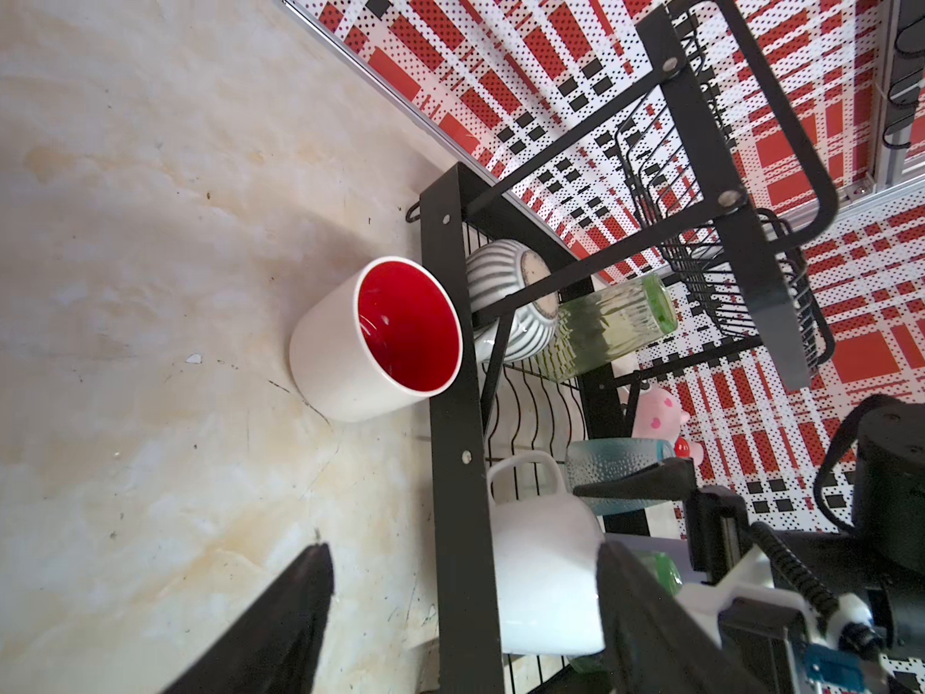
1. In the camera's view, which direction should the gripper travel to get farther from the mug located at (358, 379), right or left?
Right.
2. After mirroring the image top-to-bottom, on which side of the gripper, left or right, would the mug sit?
Left.
